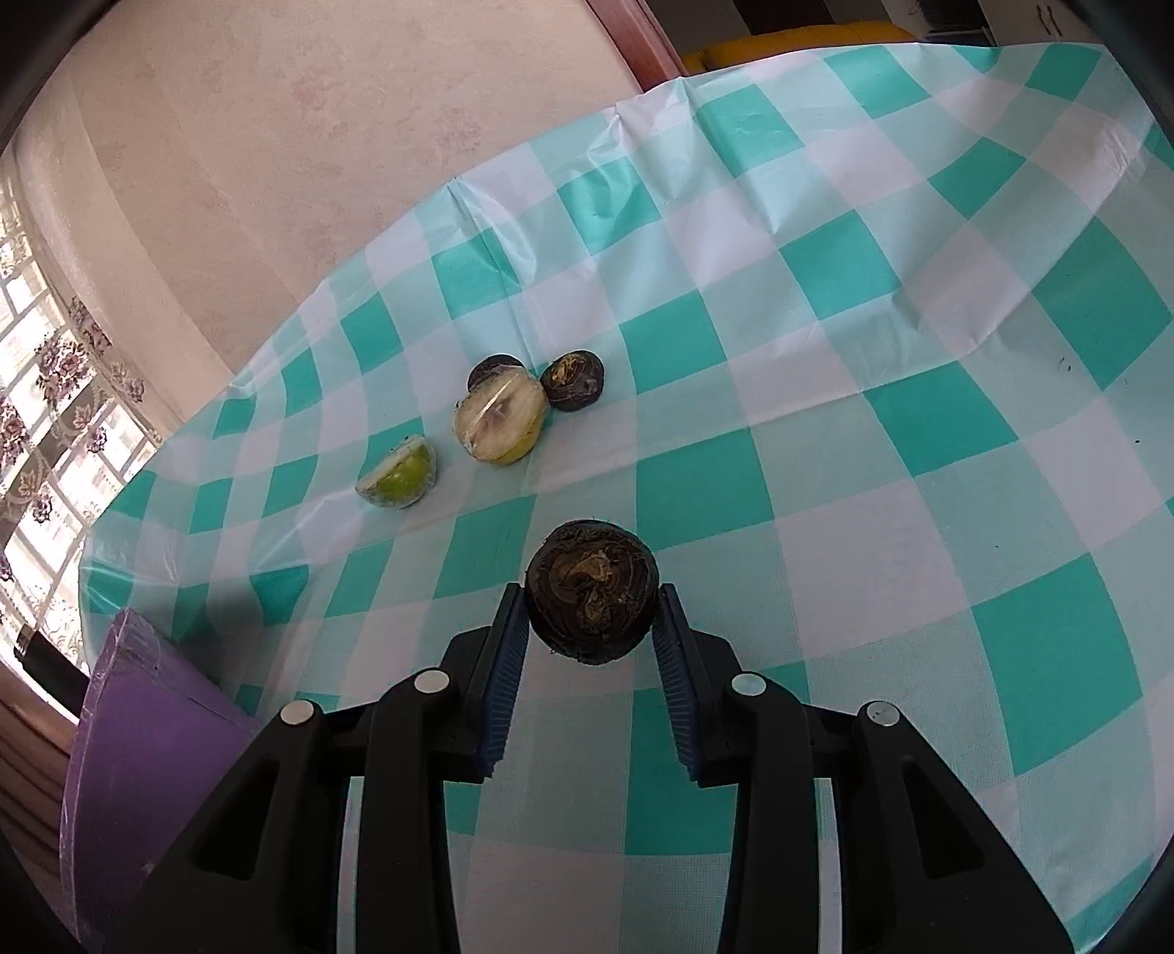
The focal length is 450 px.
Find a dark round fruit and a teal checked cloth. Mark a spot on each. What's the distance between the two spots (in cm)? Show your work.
Dark round fruit: pixel (593, 581), depth ~ 11.2 cm
Teal checked cloth: pixel (870, 293), depth ~ 19.5 cm
Gap across the image ~ 19.9 cm
Depth gap = 19.5 - 11.2 = 8.3 cm
Straight-line distance = sqrt(gap across the image**2 + depth gap**2) = sqrt(19.9**2 + 8.3**2) = 21.6 cm
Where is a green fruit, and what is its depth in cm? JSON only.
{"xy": [401, 478], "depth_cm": 27.8}
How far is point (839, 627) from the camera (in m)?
0.121
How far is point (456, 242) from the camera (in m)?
0.292
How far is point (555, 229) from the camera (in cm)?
27.9
